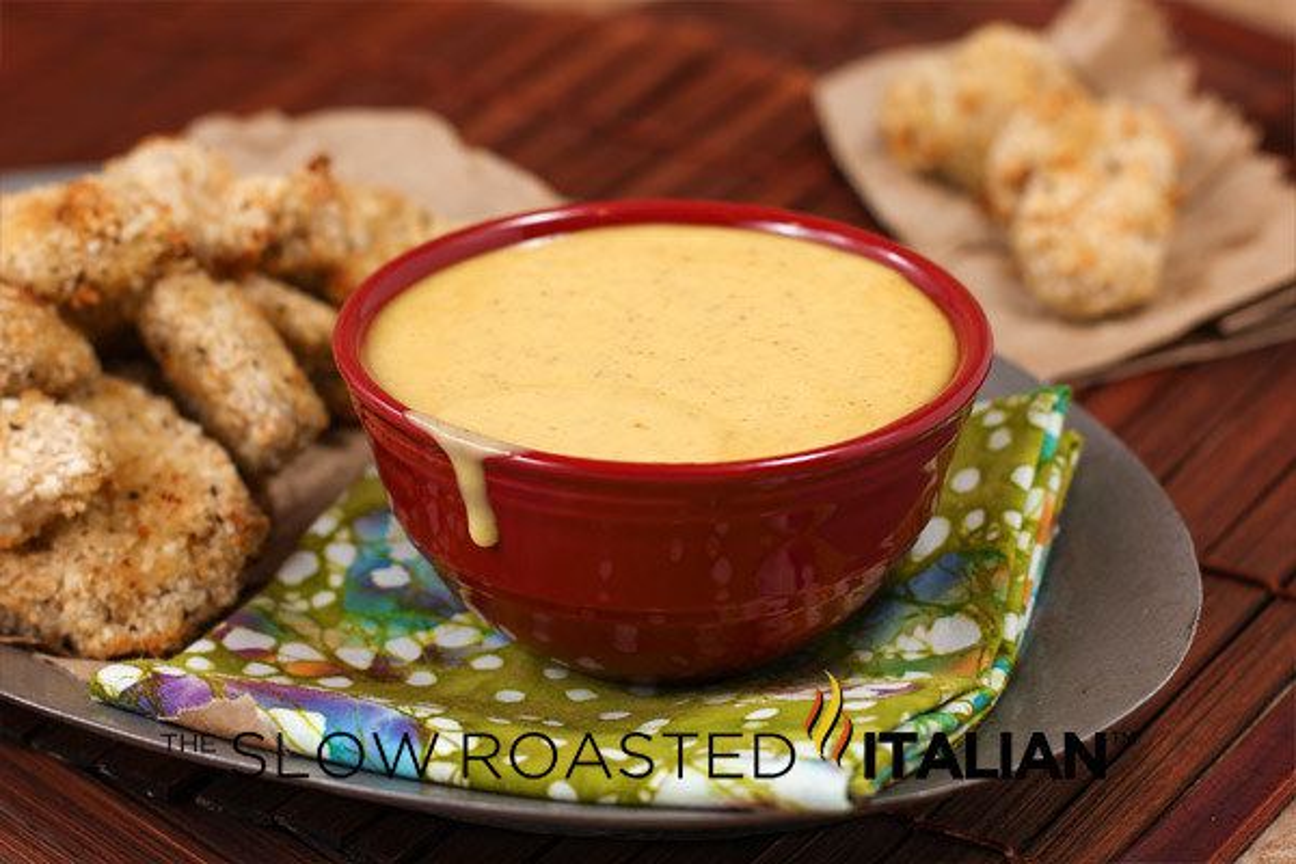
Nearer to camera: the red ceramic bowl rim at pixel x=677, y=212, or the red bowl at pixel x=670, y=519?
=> red bowl
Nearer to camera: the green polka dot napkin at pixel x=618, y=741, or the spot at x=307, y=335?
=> green polka dot napkin at pixel x=618, y=741
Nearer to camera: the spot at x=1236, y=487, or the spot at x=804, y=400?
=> spot at x=804, y=400
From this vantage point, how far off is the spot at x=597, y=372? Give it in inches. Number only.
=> 20.2
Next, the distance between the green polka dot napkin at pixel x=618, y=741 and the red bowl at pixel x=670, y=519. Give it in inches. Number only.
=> 1.5
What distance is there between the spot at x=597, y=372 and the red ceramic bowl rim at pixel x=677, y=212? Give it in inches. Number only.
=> 2.8
